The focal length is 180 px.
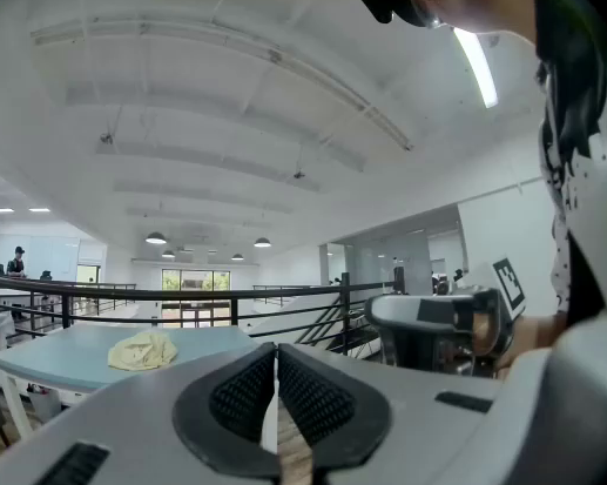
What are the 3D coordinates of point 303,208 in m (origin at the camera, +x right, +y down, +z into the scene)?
(0.012, -1.162, 6.028)

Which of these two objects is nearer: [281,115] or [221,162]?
[281,115]

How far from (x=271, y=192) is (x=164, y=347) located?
16.184ft

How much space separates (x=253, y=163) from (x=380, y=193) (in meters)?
2.98

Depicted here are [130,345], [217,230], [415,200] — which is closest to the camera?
[130,345]

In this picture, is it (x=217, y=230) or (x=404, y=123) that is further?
(x=217, y=230)

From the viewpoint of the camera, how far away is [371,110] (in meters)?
2.25

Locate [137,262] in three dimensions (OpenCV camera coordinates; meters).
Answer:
(-5.878, 0.623, 4.664)

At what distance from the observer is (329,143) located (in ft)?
10.96

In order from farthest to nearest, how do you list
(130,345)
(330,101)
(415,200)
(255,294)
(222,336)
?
(415,200), (330,101), (255,294), (222,336), (130,345)

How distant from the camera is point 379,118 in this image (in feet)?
7.78

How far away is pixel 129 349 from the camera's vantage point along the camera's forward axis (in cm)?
41.0

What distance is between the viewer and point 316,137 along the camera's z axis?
324.6 centimetres

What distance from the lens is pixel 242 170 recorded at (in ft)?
12.54

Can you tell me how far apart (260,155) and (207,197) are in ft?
6.91

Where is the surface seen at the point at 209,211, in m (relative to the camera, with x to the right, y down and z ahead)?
(-3.039, -1.053, 5.259)

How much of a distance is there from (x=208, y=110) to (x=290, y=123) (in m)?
1.38

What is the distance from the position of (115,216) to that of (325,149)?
6.01 meters

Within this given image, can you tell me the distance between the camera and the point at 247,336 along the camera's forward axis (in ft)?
3.27

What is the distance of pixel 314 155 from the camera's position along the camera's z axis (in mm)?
3741

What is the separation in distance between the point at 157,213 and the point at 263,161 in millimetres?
3781

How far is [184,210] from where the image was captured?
489.2 cm
